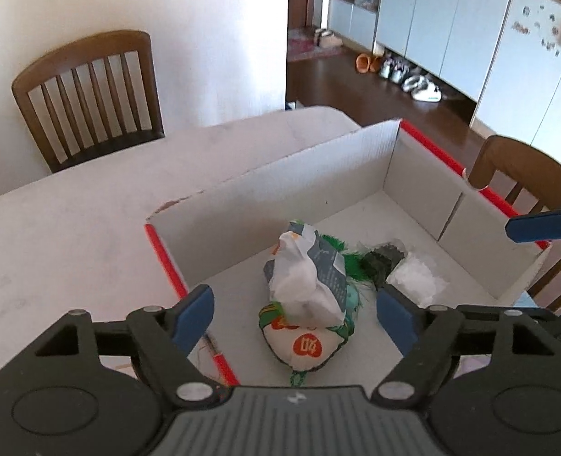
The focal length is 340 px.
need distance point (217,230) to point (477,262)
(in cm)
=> I'd say 27.2 cm.
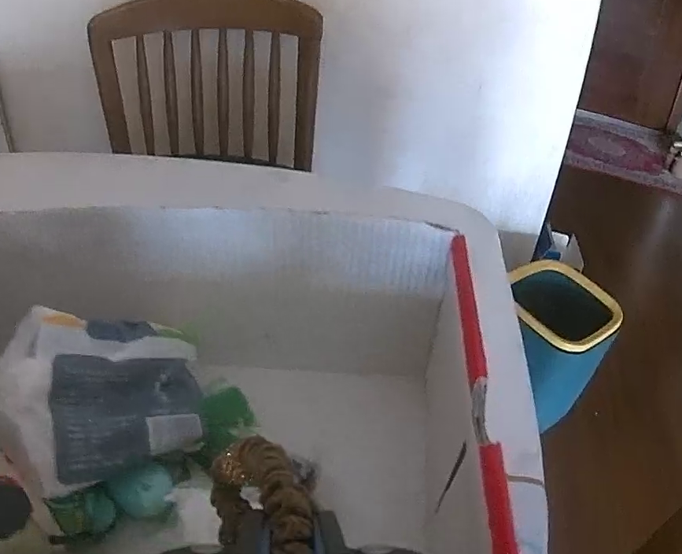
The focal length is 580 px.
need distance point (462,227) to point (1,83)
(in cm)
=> I'd say 123.1 cm.
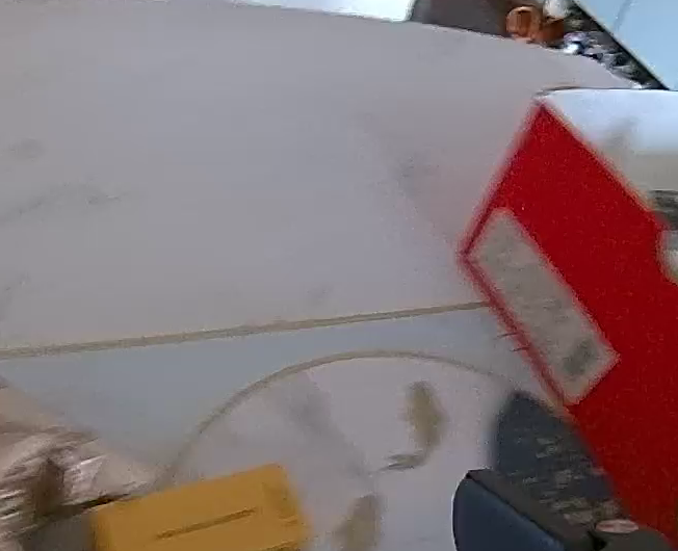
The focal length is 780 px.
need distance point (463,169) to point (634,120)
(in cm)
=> I'd say 12.0 cm.
